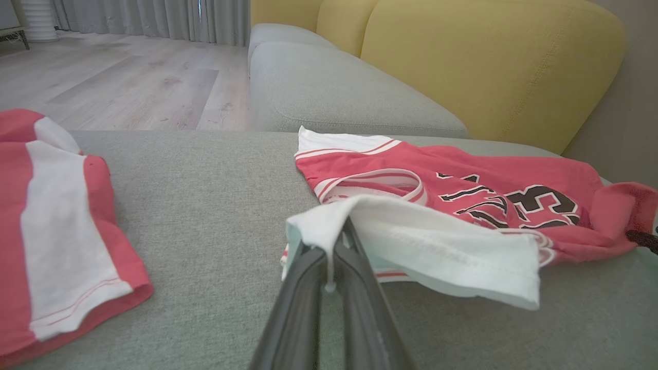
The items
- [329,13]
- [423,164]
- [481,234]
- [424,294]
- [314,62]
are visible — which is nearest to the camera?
[481,234]

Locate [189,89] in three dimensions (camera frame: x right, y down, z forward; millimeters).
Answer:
(-862, -666, 1530)

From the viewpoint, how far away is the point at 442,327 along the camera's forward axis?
0.16 m

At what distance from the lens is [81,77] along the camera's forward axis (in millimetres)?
1441

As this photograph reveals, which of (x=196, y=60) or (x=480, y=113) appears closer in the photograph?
(x=480, y=113)

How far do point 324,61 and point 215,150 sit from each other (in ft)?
2.61

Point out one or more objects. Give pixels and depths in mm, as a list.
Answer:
- yellow backrest (488, 67): 679 mm
- grey sofa seat (334, 87): 655 mm

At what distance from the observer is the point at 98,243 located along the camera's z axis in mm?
148

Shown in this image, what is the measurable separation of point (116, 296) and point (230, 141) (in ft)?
0.76

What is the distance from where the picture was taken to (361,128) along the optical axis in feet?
1.87

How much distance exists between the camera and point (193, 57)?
2172 mm

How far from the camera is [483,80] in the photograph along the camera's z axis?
2.272 feet

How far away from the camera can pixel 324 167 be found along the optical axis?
0.875ft

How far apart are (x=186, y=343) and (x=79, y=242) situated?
8.9 cm

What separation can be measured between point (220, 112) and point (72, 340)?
4.511ft

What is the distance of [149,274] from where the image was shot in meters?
0.15

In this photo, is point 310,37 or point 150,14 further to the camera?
point 150,14

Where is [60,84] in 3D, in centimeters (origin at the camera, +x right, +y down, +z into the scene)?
(-150.2, -63.0, 131.2)
